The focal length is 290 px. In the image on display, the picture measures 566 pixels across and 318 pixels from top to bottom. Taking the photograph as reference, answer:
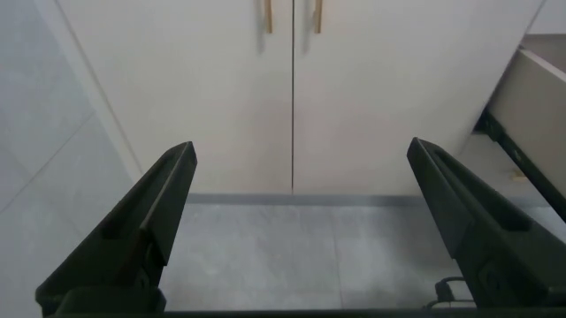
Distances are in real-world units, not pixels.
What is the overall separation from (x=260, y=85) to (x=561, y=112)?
520 millimetres

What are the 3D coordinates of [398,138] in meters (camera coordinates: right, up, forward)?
(0.282, 0.055, 0.692)

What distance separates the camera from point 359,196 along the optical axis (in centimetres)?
93.5

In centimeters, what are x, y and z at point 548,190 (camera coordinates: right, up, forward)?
(45.1, -5.0, 47.7)

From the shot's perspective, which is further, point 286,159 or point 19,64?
point 286,159

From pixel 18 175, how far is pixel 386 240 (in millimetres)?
874

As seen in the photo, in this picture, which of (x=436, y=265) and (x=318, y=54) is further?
(x=436, y=265)

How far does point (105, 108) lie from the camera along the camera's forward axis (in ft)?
2.091

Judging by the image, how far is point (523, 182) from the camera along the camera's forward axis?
79.5cm

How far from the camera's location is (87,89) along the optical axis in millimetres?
605

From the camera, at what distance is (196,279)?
0.790 metres

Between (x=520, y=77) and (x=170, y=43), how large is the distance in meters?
0.664

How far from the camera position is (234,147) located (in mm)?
721

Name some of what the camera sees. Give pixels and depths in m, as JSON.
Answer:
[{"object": "cabinet doors", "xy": [221, 88], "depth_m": 0.604}]

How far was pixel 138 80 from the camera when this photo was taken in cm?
59.2

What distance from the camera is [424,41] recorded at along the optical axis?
52.7 cm

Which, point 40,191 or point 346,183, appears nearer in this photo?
point 40,191

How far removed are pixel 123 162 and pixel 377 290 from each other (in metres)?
0.751
